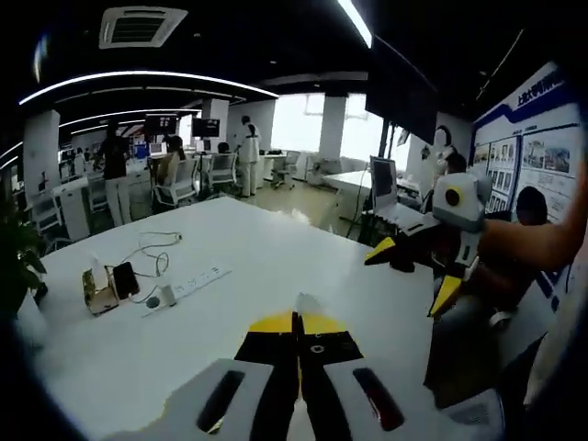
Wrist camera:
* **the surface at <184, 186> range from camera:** 2.25 metres
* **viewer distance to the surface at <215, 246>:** 0.64 metres
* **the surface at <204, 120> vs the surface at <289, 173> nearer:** the surface at <204, 120>
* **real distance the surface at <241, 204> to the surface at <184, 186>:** 1.71 metres
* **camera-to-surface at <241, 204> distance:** 1.09 metres
